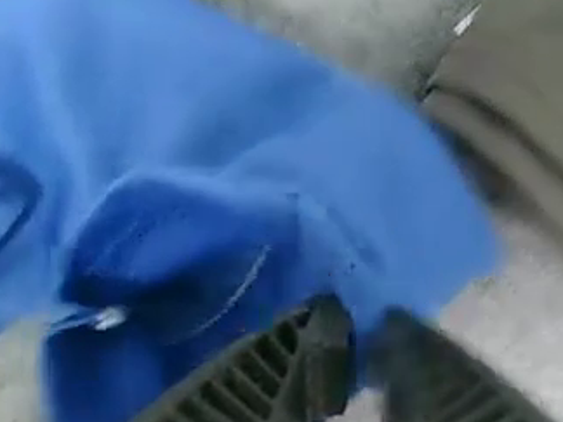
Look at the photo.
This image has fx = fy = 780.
**Compare the depth of the surface at (37,35) and the surface at (337,35). Which is farther?**
I think the surface at (337,35).

**Measure how far the surface at (35,32) and the surface at (337,35) are from each other. In m, please.**
Around 0.084m, point to point.

**Distance from the surface at (487,120) to the surface at (419,329) (m)?**
About 0.101m.

**The surface at (419,329) and the surface at (487,120): which of them is farther from the lens?**
The more distant is the surface at (487,120).

